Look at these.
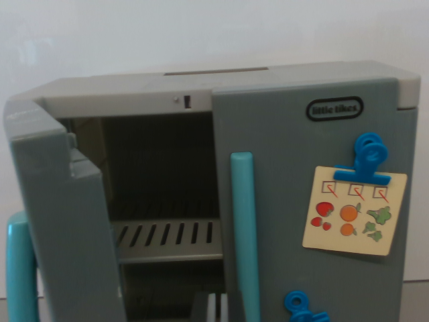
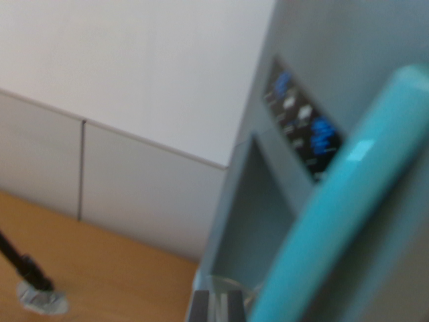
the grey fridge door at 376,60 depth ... 173 mm
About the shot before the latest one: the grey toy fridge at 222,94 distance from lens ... 317 mm
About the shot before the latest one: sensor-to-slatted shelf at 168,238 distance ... 463 mm
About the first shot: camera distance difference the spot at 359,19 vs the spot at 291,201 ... 186 mm
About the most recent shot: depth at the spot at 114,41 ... 502 mm
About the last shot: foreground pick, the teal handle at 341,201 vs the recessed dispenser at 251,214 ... the teal handle
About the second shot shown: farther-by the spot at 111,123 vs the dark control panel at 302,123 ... 337 mm
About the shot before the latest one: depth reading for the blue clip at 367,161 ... 318 mm
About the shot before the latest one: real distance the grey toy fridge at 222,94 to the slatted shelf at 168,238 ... 210 mm
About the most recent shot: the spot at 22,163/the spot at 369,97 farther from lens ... the spot at 22,163
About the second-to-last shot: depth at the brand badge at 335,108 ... 316 mm
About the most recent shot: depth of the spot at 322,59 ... 217 mm
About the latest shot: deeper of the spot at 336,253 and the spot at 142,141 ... the spot at 142,141
